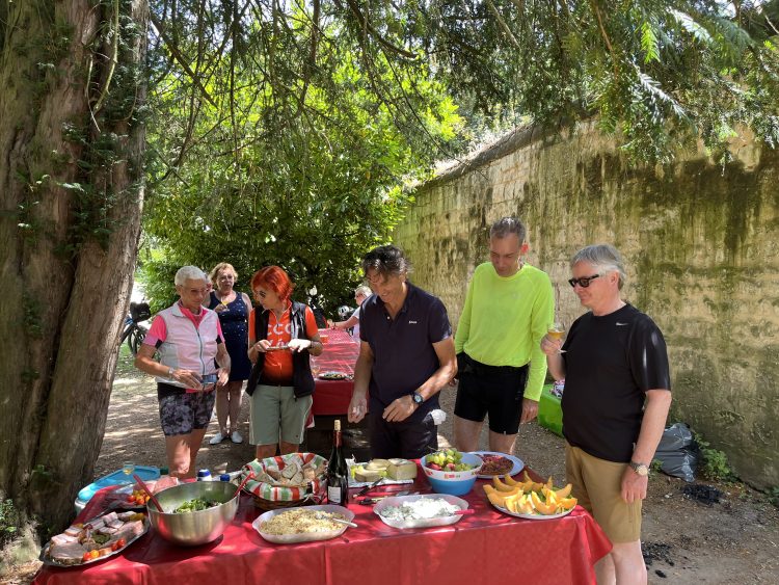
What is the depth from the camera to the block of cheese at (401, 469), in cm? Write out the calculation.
Opposite edges: (386, 469), (417, 469)
Real span parallel to the image plane ≈ 14.5 cm
Span in pixels = 417 - 386 = 31 px
Focal length ≈ 550 px
Depth = focal length * real span / span in pixels = 550 * 14.5 / 31 = 257.3 cm
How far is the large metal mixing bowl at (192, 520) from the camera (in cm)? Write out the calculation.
Opposite edges: (146, 508), (238, 508)
Real span parallel to the image plane ≈ 31.6 cm
Span in pixels = 238 - 146 = 92 px
Depth = focal length * real span / span in pixels = 550 * 31.6 / 92 = 188.9 cm
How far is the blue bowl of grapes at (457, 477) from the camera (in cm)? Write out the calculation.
Opposite edges: (420, 462), (482, 462)
Real span parallel to the image plane ≈ 26.7 cm
Span in pixels = 482 - 420 = 62 px
Depth = focal length * real span / span in pixels = 550 * 26.7 / 62 = 236.9 cm
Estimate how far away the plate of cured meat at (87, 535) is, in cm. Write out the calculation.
Opposite edges: (41, 559), (147, 521)
Real span parallel to the image plane ≈ 39.7 cm
Span in pixels = sqrt((147 - 41)^2 + (559 - 521)^2) = 113 px
Depth = focal length * real span / span in pixels = 550 * 39.7 / 113 = 193.2 cm
